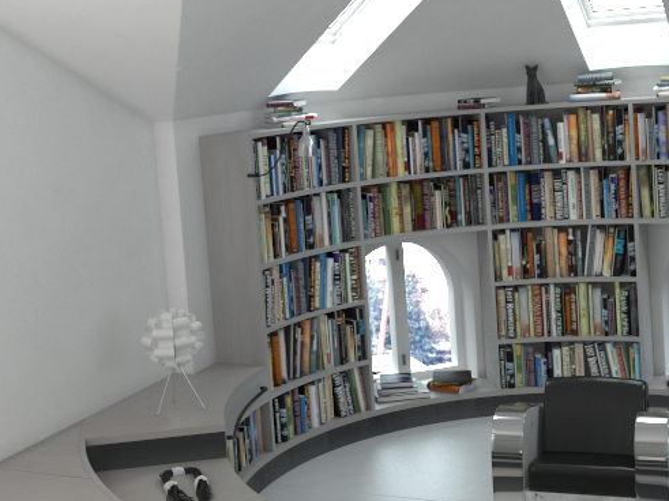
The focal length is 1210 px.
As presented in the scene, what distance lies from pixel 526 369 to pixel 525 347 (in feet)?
0.48

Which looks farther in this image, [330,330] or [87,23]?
[330,330]

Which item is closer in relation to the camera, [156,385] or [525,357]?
[156,385]

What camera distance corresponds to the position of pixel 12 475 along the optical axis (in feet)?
17.9

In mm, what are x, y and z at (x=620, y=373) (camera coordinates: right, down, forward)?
(1869, 800, 8141)

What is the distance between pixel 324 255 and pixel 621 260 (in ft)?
6.49

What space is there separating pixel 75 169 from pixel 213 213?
1149 millimetres

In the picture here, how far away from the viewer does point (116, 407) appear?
6441 mm

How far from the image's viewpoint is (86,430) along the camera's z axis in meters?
6.06

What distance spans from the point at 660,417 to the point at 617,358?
7.45ft

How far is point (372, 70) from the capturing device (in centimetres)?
771

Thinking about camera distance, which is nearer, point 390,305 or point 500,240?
point 500,240

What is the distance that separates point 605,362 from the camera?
8.17 metres

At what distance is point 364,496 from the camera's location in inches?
272

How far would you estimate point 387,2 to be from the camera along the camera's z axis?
733 cm

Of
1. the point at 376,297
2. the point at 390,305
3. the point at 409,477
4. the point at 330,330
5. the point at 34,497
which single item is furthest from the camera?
the point at 376,297

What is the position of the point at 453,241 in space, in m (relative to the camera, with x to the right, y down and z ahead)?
(0.81, -0.07, 8.38)

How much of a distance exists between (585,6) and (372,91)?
4.83 feet

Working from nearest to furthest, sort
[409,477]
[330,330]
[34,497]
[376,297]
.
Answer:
[34,497], [409,477], [330,330], [376,297]

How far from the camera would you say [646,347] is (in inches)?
319

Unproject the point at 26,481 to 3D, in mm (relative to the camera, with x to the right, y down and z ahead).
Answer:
(-1367, 1023, 5368)

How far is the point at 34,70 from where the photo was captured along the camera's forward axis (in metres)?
5.85

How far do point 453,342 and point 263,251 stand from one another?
1040 cm
